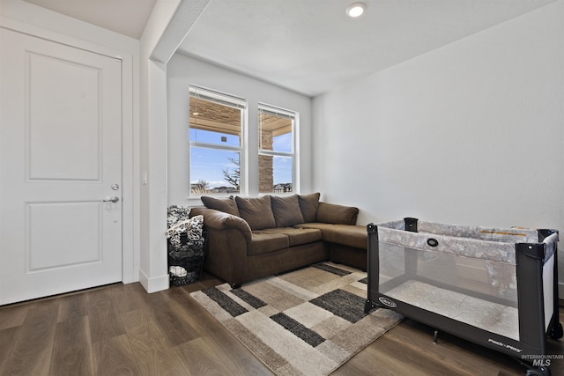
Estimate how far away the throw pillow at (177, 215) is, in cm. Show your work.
Opposite edges: (167, 216), (189, 216)
True size ≈ 25.2 cm
Size in pixels = 189 - 167 = 22 px
Focal length ≈ 250 px
Depth = focal length * true size / size in pixels = 250 * 25.2 / 22 = 286.4 cm
